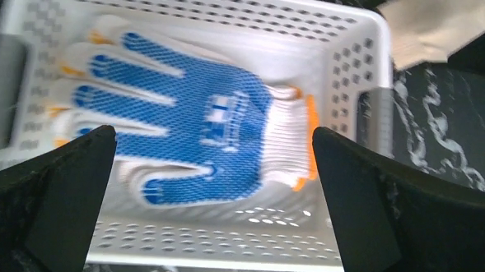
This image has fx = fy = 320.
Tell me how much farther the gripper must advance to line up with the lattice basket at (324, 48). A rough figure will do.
178mm.

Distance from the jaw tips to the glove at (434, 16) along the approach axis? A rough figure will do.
229mm.

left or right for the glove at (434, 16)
Right.

